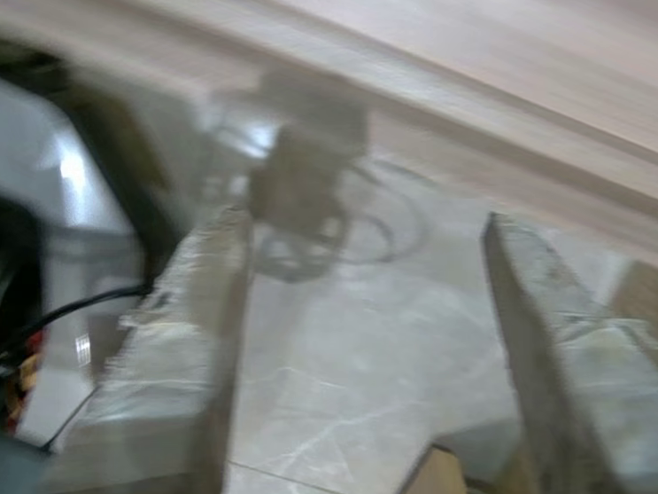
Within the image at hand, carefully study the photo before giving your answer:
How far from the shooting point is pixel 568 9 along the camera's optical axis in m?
0.424

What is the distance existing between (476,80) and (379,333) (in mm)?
441

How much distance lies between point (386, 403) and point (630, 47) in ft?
1.926

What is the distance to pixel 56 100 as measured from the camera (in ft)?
1.580

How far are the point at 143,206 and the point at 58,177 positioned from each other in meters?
0.095

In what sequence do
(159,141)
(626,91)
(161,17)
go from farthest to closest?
1. (159,141)
2. (626,91)
3. (161,17)

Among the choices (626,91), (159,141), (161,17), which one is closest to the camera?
(161,17)

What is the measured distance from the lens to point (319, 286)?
2.548ft

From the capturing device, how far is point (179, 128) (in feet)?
2.299

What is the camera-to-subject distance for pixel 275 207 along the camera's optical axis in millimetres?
733

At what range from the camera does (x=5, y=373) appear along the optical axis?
58.0 centimetres

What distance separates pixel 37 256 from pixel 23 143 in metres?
0.107

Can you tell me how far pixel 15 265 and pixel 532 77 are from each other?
18.87 inches

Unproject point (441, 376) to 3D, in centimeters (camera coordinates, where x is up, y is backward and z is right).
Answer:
(-18.9, -83.8, 16.3)

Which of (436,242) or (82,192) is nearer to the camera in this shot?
(82,192)

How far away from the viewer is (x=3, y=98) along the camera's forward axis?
0.458 m

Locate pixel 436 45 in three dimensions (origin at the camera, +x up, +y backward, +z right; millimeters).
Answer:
(150, -434, 79)

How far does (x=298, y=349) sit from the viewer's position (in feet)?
2.700

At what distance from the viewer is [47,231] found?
50.8 cm

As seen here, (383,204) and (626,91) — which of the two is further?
(383,204)

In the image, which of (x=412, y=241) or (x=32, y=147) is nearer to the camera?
(x=32, y=147)

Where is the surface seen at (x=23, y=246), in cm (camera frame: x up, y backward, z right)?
(0.1, -51.8, -27.8)

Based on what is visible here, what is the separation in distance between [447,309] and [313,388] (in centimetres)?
23.1
